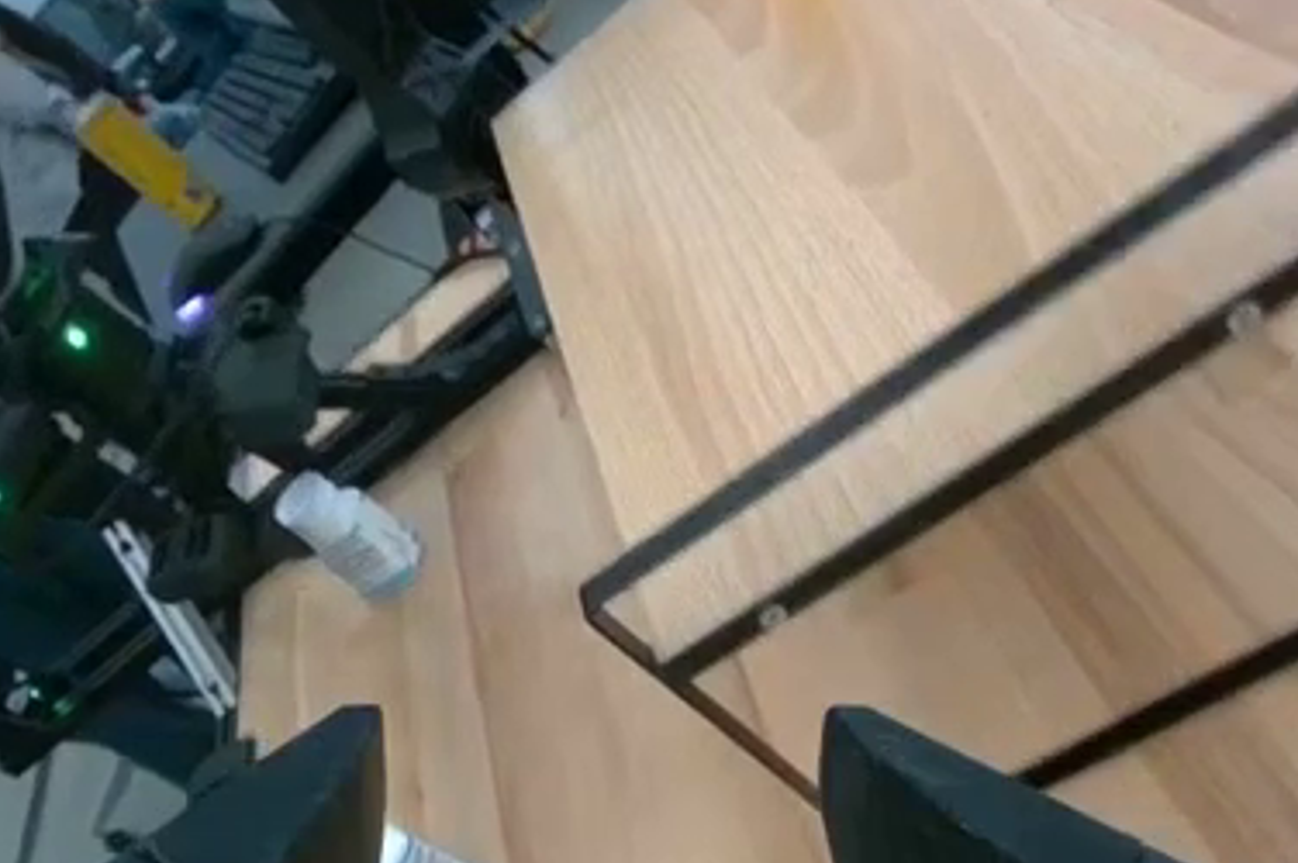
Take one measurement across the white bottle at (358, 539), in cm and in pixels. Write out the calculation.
True size ~ 9.5 cm
Endpoints: (291, 487), (413, 582)
Size in pixels = sqrt((413 - 291)**2 + (582 - 487)**2) = 155 px
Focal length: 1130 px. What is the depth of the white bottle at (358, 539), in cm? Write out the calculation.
Depth = focal length * true size / size in pixels = 1130 * 9.5 / 155 = 69.3 cm
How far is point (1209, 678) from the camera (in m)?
0.35
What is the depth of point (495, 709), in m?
0.58
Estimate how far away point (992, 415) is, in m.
0.27
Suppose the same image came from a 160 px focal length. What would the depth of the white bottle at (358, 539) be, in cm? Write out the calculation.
Depth = focal length * true size / size in pixels = 160 * 9.5 / 155 = 9.8 cm
